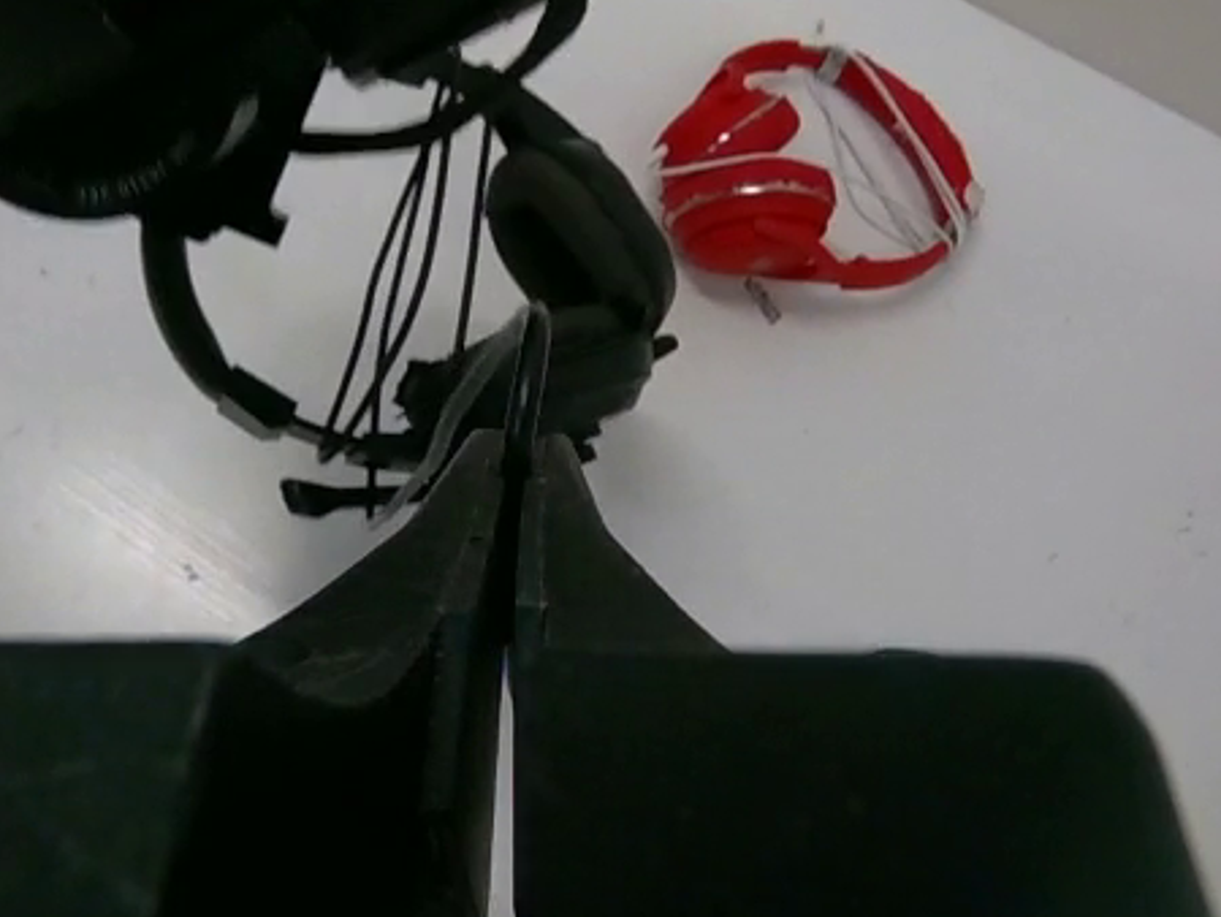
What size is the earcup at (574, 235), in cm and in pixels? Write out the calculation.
Physical span ≈ 7.8 cm
Edges: (521, 149), (630, 327)
Span in the image = √((630 − 521)² + (327 − 149)²) = 209 px
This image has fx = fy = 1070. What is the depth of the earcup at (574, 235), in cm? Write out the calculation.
Distance = focal length × physical span / span in the image = 1070 × 7.8 / 209 = 39.9 cm
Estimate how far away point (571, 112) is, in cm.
66.3
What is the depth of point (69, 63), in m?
0.159
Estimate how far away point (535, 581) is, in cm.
9.0
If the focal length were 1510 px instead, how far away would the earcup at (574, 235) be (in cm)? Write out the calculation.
Distance = focal length × physical span / span in the image = 1510 × 7.8 / 209 = 56.4 cm
